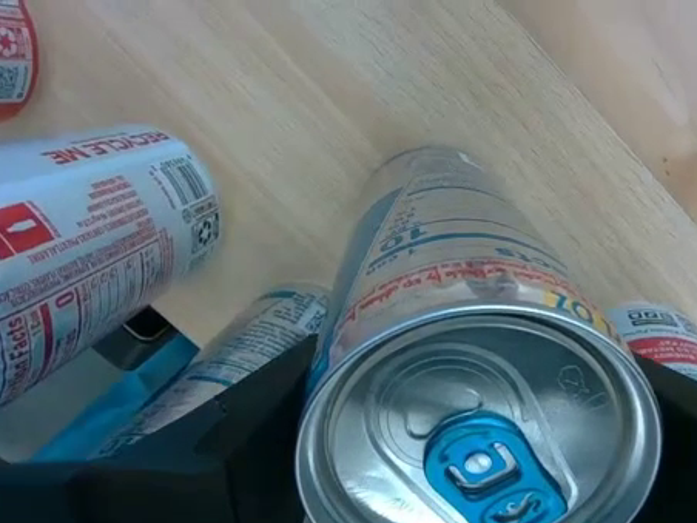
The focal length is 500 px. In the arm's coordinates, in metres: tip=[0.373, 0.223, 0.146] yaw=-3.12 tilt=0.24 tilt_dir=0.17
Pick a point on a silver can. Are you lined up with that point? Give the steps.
Silver can: pixel (474, 417)
Where the gripper would land: (461, 363)
Gap right in the picture ≈ 0.006 m
Gap up in the picture ≈ 0.014 m, ignoring height (the point only appears below the landing spot because of the viewpoint)
Picture right, in the arm's axes = (cos(yaw), sin(yaw)) = (cos(-3.12), sin(-3.12)) = (-1.000, -0.022)
Picture up, in the arm's axes = (-sin(yaw), cos(yaw)) = (0.022, -1.000)
Move = gap right × picture right + gap up × picture up = 0.006 × (-1.000, -0.022) + 0.014 × (0.022, -1.000) = (-0.006, -0.014) m
New position = tip + move = (0.373, 0.223) + (-0.006, -0.014) = (0.367, 0.209) m
Length of the move = √((-0.006)² + (-0.014)²) = 0.015 m
Lined up (within 0.02 m)? 0.015 < 0.02, so yes
